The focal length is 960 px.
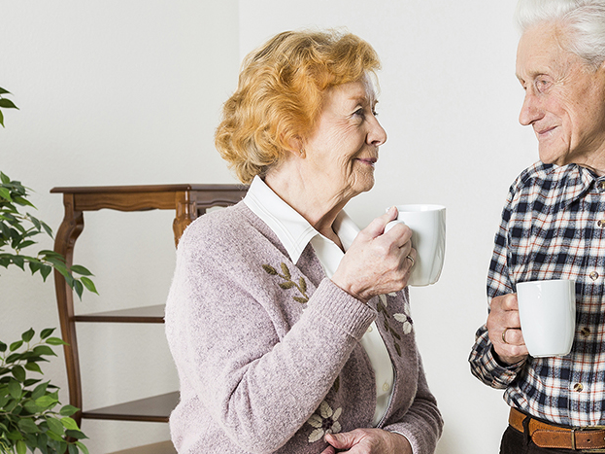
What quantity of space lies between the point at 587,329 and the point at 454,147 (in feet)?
6.37

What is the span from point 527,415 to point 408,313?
23 centimetres

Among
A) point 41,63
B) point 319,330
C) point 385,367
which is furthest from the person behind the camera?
point 41,63

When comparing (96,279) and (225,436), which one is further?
(96,279)

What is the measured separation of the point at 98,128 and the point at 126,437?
100 centimetres

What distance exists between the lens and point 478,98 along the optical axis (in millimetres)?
3084

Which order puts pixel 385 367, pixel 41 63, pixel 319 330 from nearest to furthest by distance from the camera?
pixel 319 330 → pixel 385 367 → pixel 41 63

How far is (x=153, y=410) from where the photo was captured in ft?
9.35

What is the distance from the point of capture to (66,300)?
2760 millimetres

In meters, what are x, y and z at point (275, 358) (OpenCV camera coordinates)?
(-0.03, 0.14, 1.00)

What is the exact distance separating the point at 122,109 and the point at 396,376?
7.11 ft

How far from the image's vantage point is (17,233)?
88.5 inches

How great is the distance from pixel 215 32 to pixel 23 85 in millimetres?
918

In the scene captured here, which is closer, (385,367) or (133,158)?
(385,367)

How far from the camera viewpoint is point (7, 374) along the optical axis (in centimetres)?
274

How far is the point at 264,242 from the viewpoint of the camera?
1.15 meters

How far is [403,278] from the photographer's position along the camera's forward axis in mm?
1020

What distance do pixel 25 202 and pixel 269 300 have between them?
1.29 metres

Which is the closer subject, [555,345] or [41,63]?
[555,345]

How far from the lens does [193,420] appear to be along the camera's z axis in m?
1.15

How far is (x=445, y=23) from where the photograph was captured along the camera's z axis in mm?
3135

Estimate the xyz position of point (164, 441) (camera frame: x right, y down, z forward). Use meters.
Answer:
(-0.44, 0.69, 3.16)

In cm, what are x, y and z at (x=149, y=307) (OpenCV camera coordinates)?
(-46, 24, 297)
